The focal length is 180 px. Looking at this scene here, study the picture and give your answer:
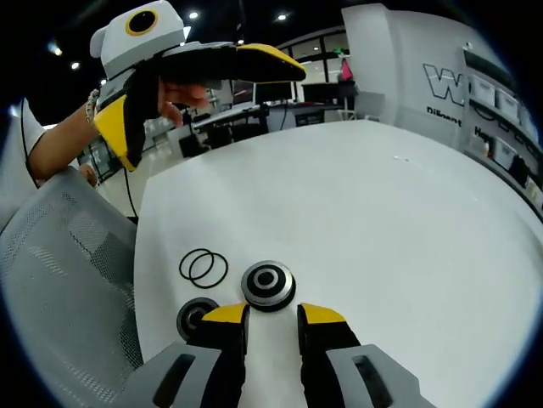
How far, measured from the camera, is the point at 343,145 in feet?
1.487

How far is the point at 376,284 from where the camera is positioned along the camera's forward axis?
0.136 metres

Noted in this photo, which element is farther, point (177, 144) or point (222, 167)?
point (177, 144)

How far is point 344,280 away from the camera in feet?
0.479

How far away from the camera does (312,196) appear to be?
0.259m

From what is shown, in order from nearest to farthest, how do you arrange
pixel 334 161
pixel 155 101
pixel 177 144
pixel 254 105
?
1. pixel 155 101
2. pixel 334 161
3. pixel 254 105
4. pixel 177 144

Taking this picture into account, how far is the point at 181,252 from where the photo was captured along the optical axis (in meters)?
0.195

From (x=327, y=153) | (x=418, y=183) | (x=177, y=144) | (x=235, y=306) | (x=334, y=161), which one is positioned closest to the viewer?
(x=235, y=306)

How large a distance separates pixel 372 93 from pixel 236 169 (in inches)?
91.53

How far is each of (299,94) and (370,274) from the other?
4.448 m

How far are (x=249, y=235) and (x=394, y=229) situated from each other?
7.10 inches

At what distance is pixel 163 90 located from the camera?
0.116 meters

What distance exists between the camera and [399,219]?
196mm

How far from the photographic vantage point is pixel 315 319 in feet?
0.274

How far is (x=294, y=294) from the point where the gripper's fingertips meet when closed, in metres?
0.017

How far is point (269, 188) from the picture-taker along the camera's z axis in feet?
0.960

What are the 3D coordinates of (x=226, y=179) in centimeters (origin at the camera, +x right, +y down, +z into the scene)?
(-9.3, -7.0, 34.3)

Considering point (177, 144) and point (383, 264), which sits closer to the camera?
point (383, 264)

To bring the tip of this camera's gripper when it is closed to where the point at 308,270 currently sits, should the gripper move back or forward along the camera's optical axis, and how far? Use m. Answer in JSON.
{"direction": "forward", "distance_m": 0.035}

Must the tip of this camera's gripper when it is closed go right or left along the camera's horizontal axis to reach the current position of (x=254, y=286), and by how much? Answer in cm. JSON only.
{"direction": "left", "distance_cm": 1.9}

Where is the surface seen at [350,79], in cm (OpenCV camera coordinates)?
(100.7, -177.6, 169.0)

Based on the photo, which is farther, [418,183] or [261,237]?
[418,183]

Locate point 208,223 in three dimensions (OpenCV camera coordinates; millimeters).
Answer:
(-91, 11, 237)

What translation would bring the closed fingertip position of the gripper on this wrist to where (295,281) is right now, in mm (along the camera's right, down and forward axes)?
(16, -2, 27)

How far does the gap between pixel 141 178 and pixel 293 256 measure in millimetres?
3748

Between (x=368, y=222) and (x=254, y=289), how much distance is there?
15.9 cm

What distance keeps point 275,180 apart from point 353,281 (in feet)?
0.719
